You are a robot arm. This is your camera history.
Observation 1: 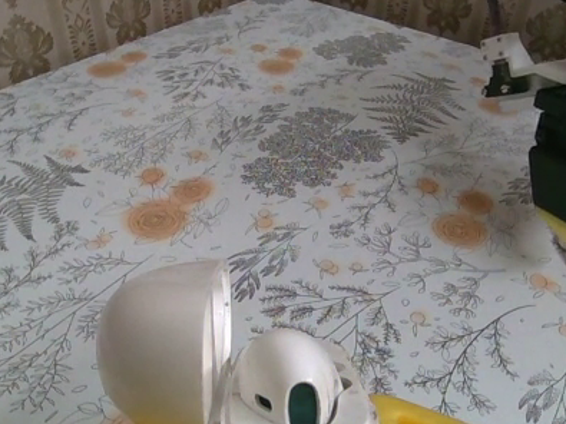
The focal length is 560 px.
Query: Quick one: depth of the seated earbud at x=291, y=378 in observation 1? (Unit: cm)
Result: approx. 7cm
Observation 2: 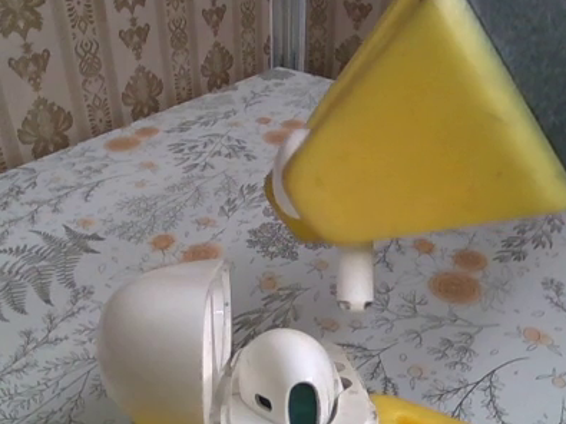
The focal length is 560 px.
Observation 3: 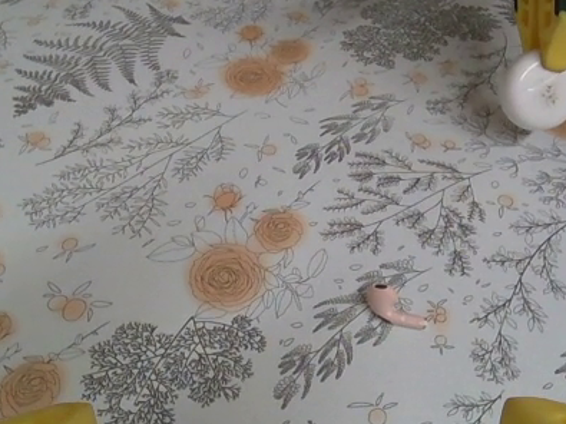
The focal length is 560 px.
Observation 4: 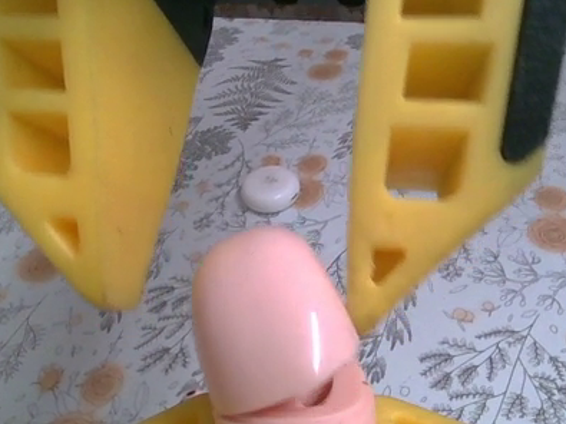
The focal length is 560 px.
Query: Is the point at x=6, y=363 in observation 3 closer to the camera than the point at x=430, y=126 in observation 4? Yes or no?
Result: no
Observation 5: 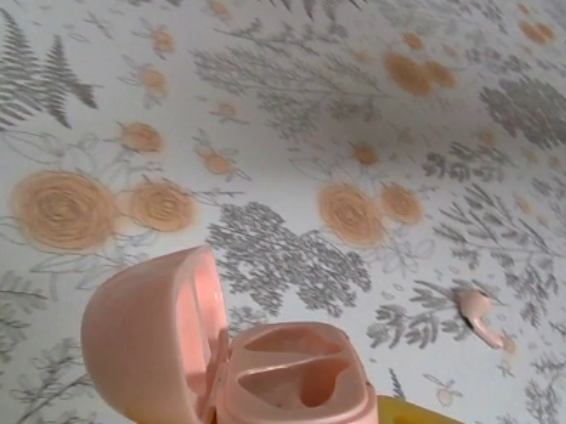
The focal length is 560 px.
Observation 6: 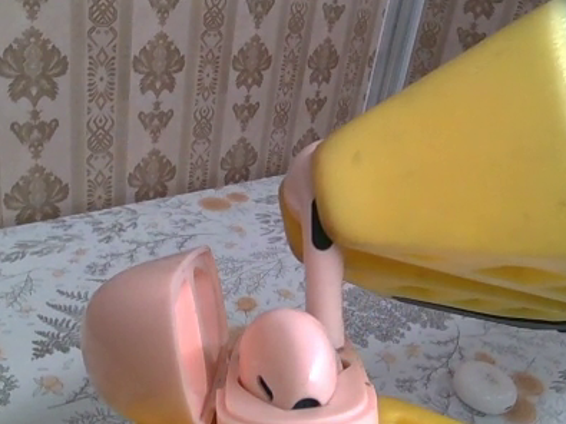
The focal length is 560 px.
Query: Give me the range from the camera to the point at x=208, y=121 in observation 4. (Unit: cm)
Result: approx. 59cm
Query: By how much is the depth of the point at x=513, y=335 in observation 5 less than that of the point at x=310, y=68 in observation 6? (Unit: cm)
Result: 50cm
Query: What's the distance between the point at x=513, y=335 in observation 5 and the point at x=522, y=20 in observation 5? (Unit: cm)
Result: approx. 45cm
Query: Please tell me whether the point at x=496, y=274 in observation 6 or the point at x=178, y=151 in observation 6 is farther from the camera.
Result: the point at x=178, y=151 in observation 6
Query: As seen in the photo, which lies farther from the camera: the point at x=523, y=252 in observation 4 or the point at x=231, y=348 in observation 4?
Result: the point at x=523, y=252 in observation 4
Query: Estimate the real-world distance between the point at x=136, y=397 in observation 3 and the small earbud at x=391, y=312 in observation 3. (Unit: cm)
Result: approx. 13cm
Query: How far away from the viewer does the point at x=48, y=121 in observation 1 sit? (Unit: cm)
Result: approx. 51cm
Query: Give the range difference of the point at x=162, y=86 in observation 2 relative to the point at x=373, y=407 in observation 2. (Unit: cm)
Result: approx. 67cm
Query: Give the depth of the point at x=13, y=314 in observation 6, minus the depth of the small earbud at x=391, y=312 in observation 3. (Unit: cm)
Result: 17cm
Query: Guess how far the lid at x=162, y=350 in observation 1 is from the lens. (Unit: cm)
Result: approx. 6cm
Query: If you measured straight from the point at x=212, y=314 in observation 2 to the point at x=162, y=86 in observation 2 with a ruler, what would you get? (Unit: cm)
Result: approx. 71cm
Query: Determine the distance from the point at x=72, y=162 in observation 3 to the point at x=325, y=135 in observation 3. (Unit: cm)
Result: approx. 16cm
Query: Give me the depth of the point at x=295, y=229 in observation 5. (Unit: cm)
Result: approx. 28cm
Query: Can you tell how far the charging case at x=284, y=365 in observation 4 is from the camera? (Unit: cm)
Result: approx. 6cm
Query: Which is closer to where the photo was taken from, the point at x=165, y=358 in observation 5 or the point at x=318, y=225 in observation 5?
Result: the point at x=165, y=358 in observation 5
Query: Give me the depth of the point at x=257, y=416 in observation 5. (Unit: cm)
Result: approx. 6cm
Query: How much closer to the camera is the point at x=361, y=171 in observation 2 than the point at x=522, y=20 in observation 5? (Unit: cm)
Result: 55cm
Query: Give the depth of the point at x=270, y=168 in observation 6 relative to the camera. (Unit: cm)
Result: approx. 83cm
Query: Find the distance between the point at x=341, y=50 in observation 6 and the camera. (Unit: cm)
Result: approx. 84cm
